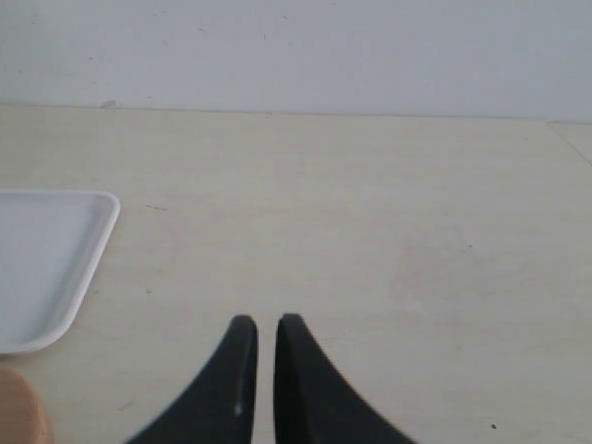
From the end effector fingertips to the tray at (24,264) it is 346 mm.
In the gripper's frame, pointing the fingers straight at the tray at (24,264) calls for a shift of 197 mm left and 104 mm down.
